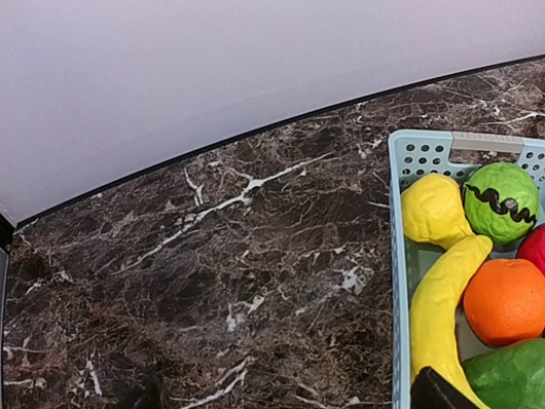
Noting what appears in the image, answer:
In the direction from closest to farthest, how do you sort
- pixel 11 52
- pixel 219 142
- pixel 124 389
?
1. pixel 124 389
2. pixel 11 52
3. pixel 219 142

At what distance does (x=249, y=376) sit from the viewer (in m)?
0.273

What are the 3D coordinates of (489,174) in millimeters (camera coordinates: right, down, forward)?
(197, -28, 277)

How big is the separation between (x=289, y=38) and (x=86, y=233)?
355 millimetres

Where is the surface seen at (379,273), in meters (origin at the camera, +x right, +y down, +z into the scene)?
(0.101, 0.065, 0.317)

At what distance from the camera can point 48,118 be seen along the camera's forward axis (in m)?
0.374

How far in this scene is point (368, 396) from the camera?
0.248m

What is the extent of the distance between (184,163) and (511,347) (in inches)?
16.15

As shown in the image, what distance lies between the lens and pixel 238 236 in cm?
36.6

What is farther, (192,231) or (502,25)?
(502,25)

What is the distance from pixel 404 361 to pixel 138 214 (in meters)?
0.337

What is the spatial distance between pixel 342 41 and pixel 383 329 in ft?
1.214

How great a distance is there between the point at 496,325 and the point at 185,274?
285 millimetres

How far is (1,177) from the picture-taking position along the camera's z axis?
0.394 meters

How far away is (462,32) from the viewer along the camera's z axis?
0.488m

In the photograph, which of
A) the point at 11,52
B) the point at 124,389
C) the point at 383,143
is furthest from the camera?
the point at 383,143

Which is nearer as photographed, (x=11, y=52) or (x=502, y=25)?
(x=11, y=52)

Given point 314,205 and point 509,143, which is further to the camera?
point 314,205

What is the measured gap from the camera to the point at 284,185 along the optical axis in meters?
0.402

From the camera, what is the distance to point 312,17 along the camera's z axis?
1.336ft

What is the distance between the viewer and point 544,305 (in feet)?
0.679

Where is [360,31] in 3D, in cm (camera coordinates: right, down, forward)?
(12.1, -24.1, 44.1)

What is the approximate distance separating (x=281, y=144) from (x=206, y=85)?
0.404 feet
